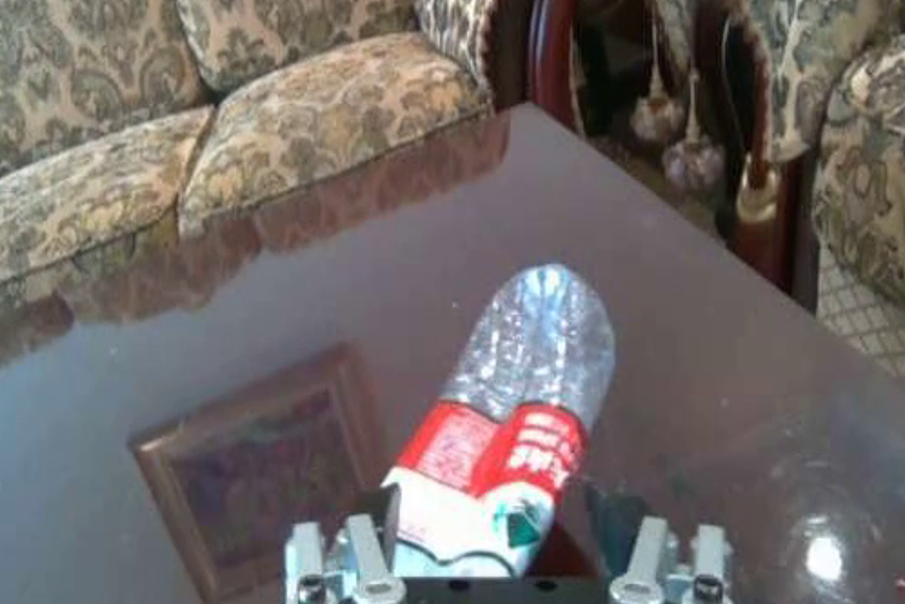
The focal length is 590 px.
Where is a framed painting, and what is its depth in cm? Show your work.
Position in the image: (273, 457)
Edge pixels: (165, 525), (378, 430)
Apparent size = sqrt((378 - 165)^2 + (525 - 430)^2) = 233 px
Real size ≈ 11.5 cm
Depth = focal length * real size / apparent size = 590 * 11.5 / 233 = 29.1 cm
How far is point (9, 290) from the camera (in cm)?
85.1
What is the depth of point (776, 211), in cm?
84.2
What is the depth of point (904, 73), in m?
0.613
